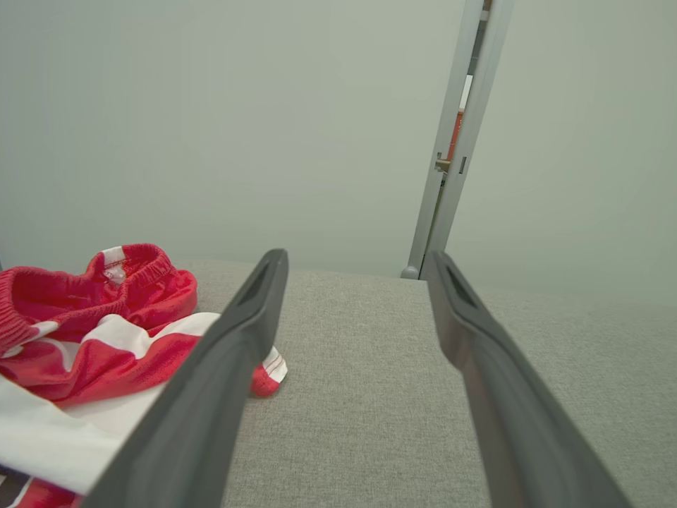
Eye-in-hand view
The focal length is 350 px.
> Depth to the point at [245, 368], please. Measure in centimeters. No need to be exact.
The depth is 8 centimeters.
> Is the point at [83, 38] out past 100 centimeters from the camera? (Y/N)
N
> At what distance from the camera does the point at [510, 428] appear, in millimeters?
The depth is 61 millimeters.
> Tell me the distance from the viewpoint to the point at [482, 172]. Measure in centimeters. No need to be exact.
70 centimeters, roughly.
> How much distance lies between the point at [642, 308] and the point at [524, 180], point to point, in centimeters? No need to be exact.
Around 32 centimeters, point to point.
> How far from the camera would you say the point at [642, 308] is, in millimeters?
I'd estimate 507 millimeters.
